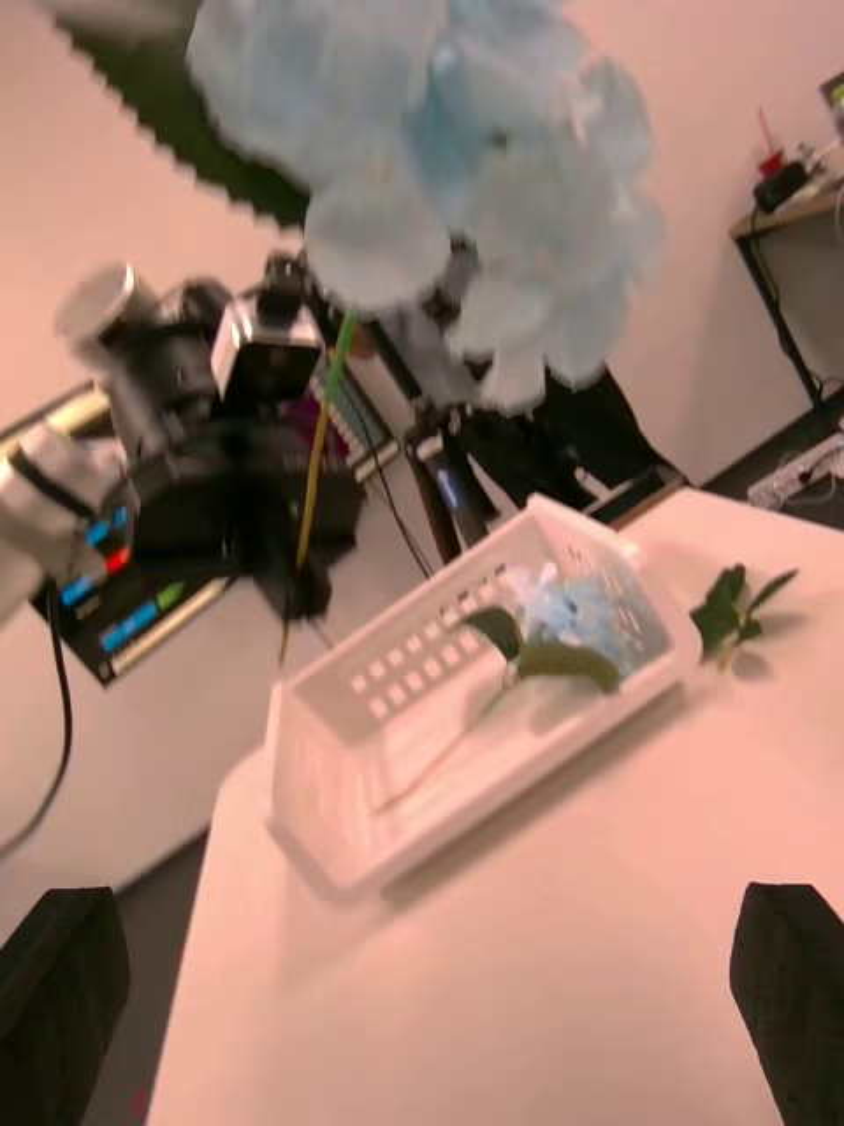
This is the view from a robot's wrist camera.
how wide would u say the white slotted tray @ 338,745 is
Report lengths in meters. Answer: 0.356 meters
